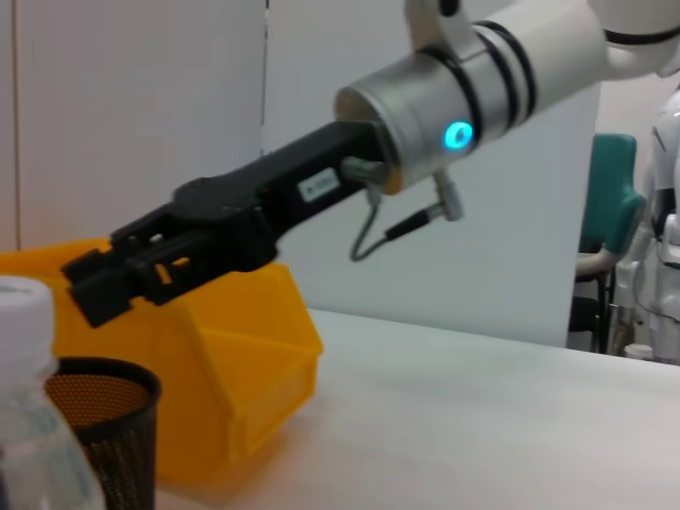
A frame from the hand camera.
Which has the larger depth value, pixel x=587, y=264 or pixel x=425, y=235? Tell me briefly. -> Pixel x=587, y=264 lies farther out.
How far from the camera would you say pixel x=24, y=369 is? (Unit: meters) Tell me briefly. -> 0.137 meters or so.
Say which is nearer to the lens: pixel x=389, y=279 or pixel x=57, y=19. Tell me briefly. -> It's pixel x=57, y=19.
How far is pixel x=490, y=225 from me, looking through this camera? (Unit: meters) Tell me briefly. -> The depth is 0.761 meters.
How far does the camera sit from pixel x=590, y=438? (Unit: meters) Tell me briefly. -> That's 0.509 meters.
